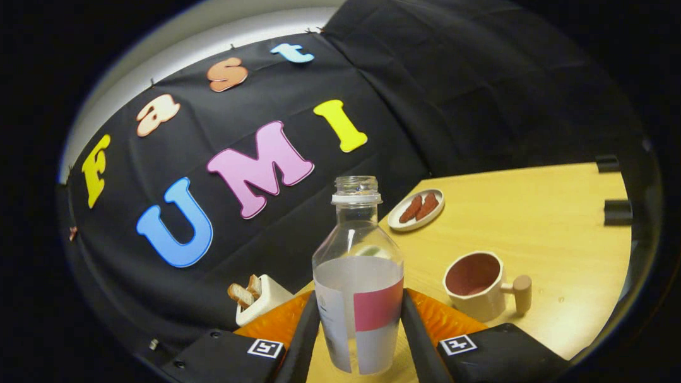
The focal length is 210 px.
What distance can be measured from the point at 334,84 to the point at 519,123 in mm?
916

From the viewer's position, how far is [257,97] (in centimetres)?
76.7

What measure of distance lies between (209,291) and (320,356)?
53.7 cm

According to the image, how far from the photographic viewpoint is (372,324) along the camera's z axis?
9.8cm

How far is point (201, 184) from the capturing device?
616 mm

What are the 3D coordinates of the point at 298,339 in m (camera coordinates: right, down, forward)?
(-0.024, 0.082, 0.075)

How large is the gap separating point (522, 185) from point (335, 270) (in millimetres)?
567

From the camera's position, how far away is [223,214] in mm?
630

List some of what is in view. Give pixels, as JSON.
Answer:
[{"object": "cream cup", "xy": [475, 285]}, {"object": "clear plastic labelled bottle", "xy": [358, 282]}]

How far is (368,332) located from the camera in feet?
0.320

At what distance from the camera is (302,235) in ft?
2.394

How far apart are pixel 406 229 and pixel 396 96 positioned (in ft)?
2.819

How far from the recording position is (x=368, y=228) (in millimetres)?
118

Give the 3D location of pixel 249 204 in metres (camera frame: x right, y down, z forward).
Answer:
(-0.320, 0.047, 0.676)

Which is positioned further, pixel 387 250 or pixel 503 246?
pixel 503 246

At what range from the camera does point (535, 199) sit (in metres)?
0.316

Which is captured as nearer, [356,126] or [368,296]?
[368,296]
